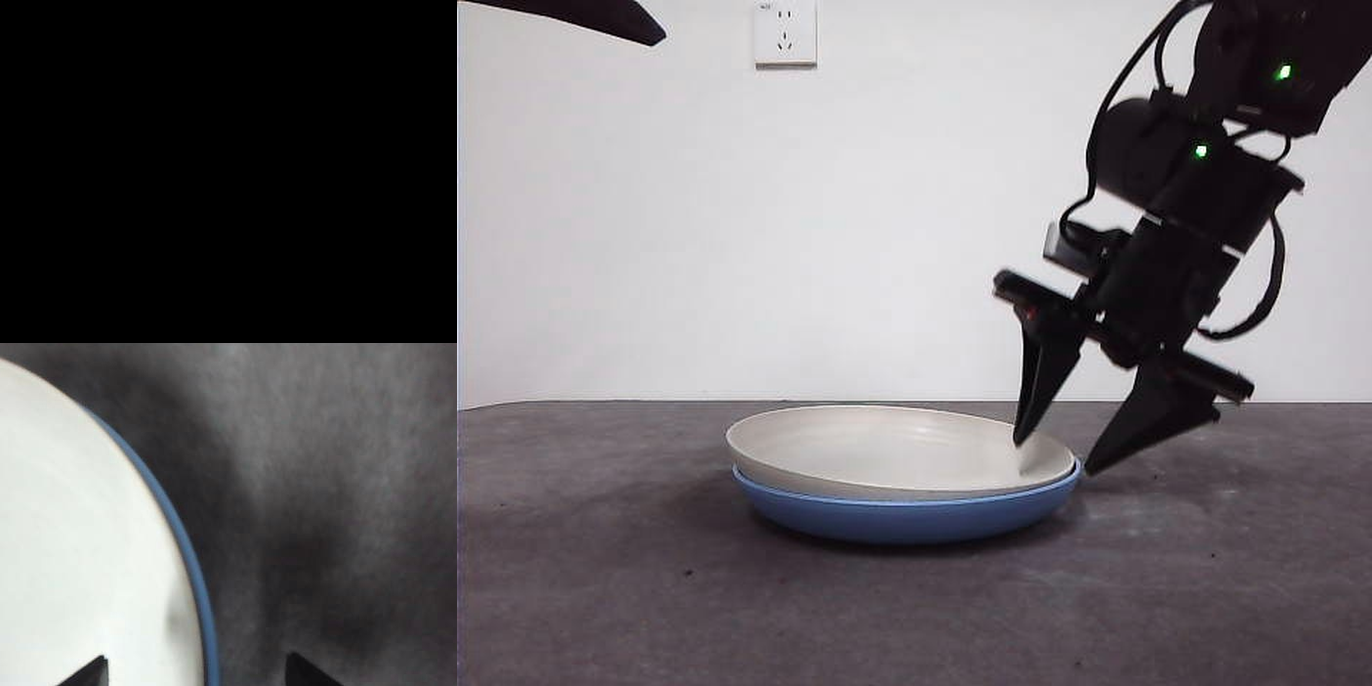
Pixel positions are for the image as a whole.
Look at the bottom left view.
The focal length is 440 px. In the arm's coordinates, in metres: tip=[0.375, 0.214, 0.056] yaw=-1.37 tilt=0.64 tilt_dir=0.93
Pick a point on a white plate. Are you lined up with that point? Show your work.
White plate: pixel (2, 555)
Going straight down, the gripper lands at: (200, 668)
Offset right in the picture ≈ -0.084 m
Offset up in the picture ≈ 0.035 m
Picture right, in the arm's axes = (cos(yaw), sin(yaw)) = (cos(-1.37), sin(-1.37)) = (0.199, -0.980)
Picture up, in the arm's axes = (-sin(yaw), cos(yaw)) = (0.980, 0.199)
Move = offset right × picture right + offset up × picture up = -0.084 × (0.199, -0.980) + 0.035 × (0.980, 0.199) = (0.018, 0.089) m
Target = tip + move = (0.375, 0.214) + (0.018, 0.089) = (0.393, 0.303) m
Length of the move = √(0.018² + 0.089²) = 0.091 m
Lined up (within 0.02 m)? 0.091 ≥ 0.02, so no
